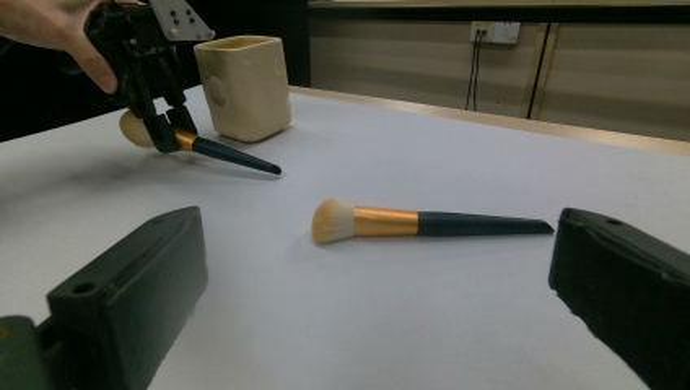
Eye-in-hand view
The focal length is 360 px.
With the gripper opened to 7 centimetres, will the cup fit between the fingers? No.
